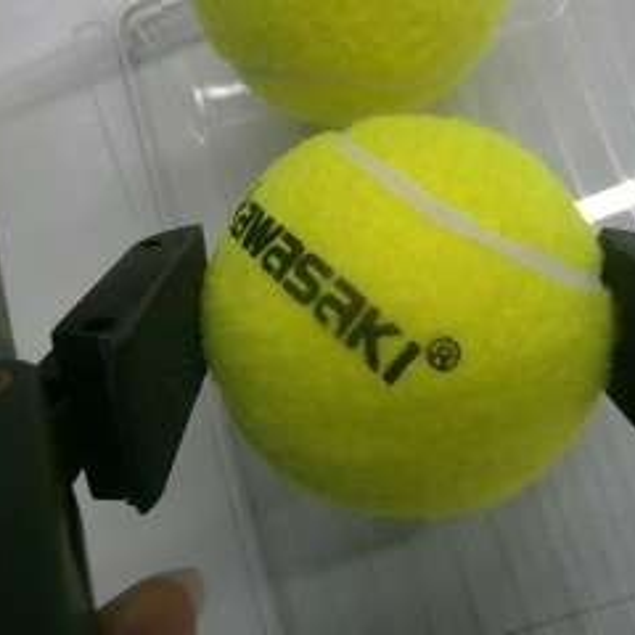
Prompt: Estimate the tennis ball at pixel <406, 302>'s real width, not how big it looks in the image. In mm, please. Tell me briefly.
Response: Maybe 66mm.

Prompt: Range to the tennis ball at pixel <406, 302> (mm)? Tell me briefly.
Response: Looks like 81mm.

